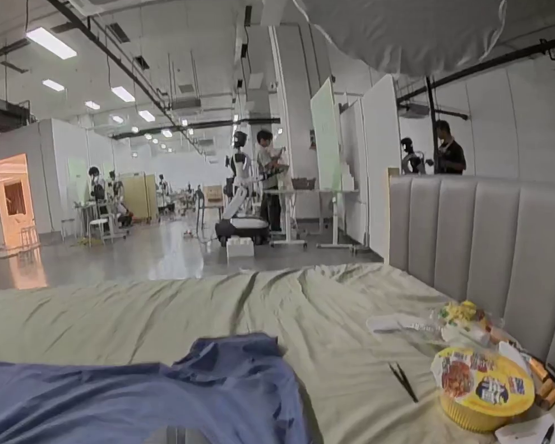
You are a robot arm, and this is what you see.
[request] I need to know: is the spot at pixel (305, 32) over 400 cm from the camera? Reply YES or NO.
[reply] YES
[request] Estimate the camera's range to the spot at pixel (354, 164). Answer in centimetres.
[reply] 407
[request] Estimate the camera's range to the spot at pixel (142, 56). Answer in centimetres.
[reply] 714
